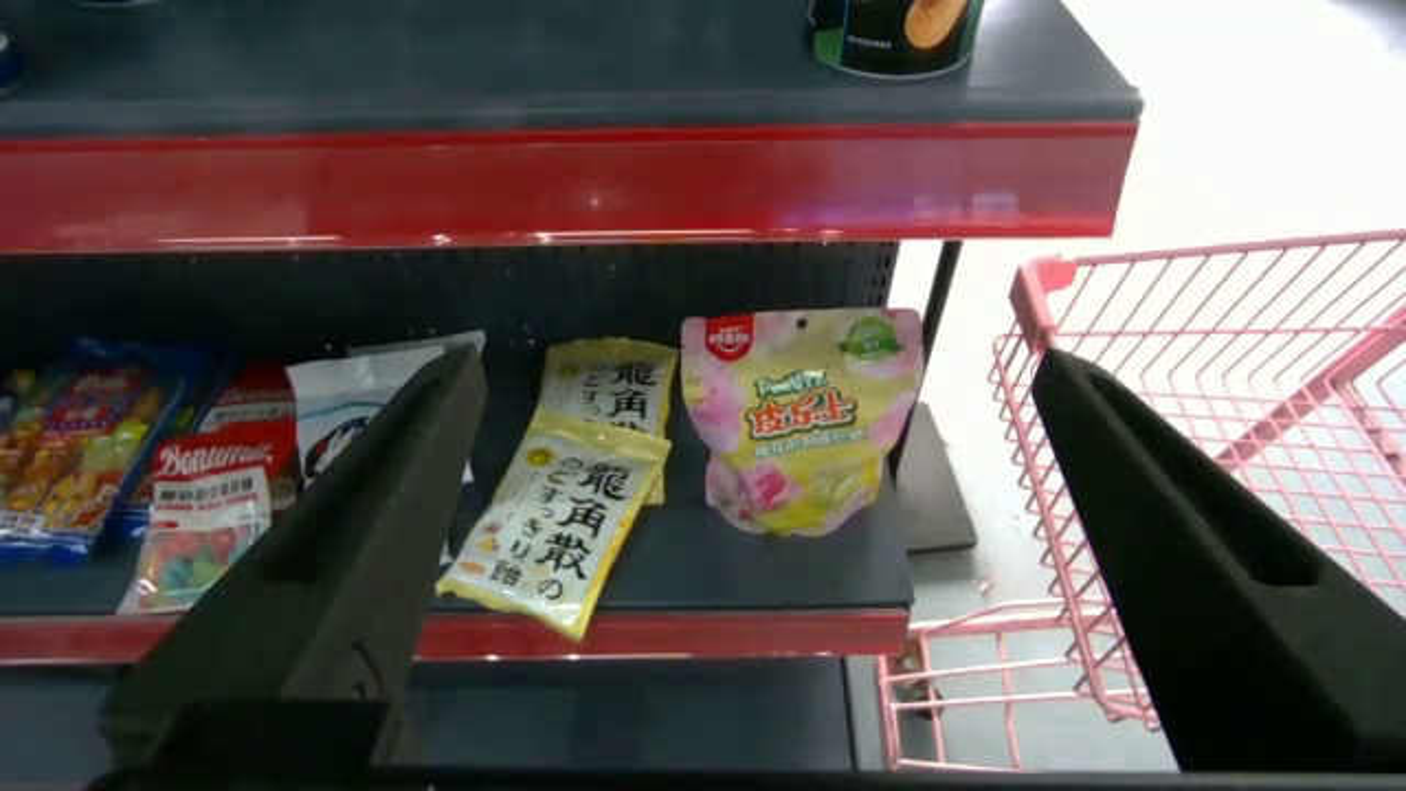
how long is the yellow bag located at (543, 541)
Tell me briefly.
Looks like 181 millimeters.
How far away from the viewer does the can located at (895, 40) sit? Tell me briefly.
Depth: 251 millimeters.
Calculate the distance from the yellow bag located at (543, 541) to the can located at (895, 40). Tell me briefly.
Just about 453 millimeters.
